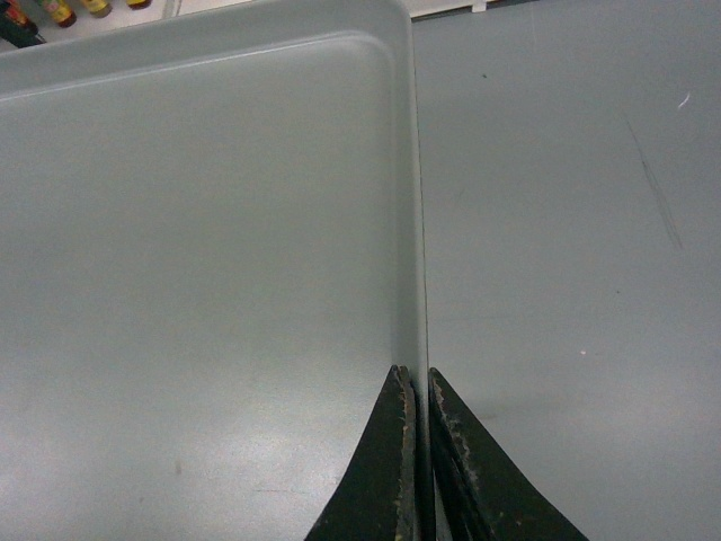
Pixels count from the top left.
Of the two, pixel (251, 511) and pixel (397, 88), the farther is pixel (397, 88).
Pixel (189, 389) lies at a distance from pixel (89, 81) of about 153 millimeters.
Going straight from pixel (60, 505) to pixel (251, 511) covers 52 millimeters.
Behind pixel (404, 290), at a greater camera distance, sits pixel (89, 81), by 74 millimeters.
The distance from the camera to pixel (189, 389) is 117 millimeters.
Seen from the camera, pixel (20, 489) lies at a depth of 116 millimeters.
The range from the camera to pixel (60, 505) is 113 millimeters.
